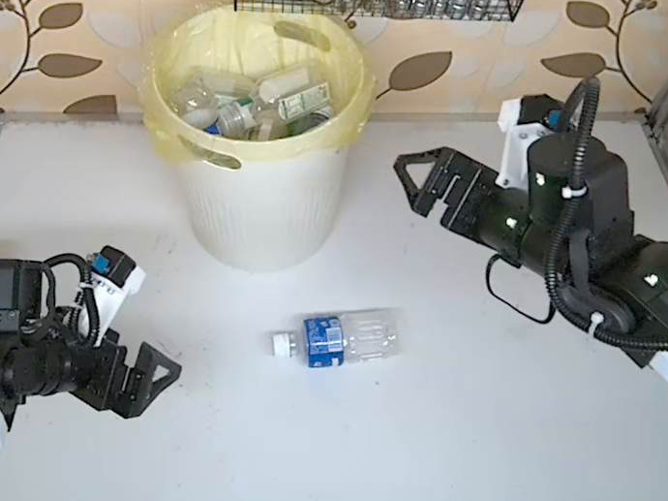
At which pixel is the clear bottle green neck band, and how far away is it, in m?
(314, 102), 0.957 m
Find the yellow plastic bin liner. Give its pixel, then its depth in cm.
(254, 40), 99.4 cm
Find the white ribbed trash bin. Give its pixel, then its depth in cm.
(265, 214), 91.9 cm
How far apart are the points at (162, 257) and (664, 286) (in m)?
0.714
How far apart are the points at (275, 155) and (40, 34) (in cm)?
53.4
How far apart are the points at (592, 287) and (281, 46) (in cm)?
59.0
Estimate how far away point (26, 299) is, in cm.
62.7
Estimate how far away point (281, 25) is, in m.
0.973
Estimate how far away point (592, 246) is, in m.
0.525
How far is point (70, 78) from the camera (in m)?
1.195
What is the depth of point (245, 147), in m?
0.804
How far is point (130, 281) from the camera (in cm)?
70.9
